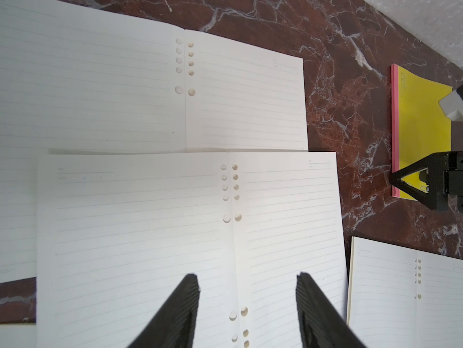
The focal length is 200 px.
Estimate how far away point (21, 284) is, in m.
0.143
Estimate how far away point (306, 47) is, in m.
0.266
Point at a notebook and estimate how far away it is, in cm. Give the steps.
Pixel: (234, 218)
Edge pixels: (37, 250), (344, 250)
Apparent span = 344 - 37 = 307 px
Actual span ≈ 30.6 cm
Distance = focal length · actual span / apparent span = 200 · 30.6 / 307 = 19.9 cm
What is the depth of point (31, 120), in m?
0.151
